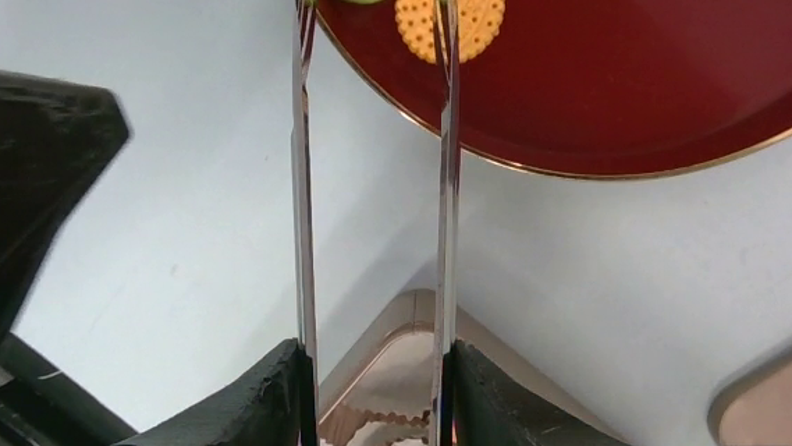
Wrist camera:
[request] To hide the part of the red plate at (639,62), which half of the photo should you cover, the right or left?
[reply] right
[request] Which way should the camera turn, left or right, for the red plate at (639,62) to still be visible after whatever is at the centre of the current view has left the frame?
[reply] right
